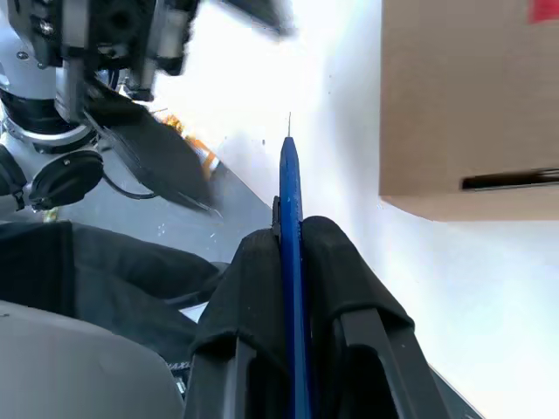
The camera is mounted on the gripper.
Pixel (78,24) has a depth from the camera of 12 cm.
The estimated depth of pixel (36,364) from the camera is 19 cm.
Comparing pixel (465,293) with the blue cutter located at (290,261), the nearer to the camera is the blue cutter located at (290,261).
The distance of pixel (389,20) from the blue cutter located at (290,261) is about 11 cm.
From the camera's viewpoint, the farther of pixel (389,20) and pixel (286,108) is pixel (286,108).
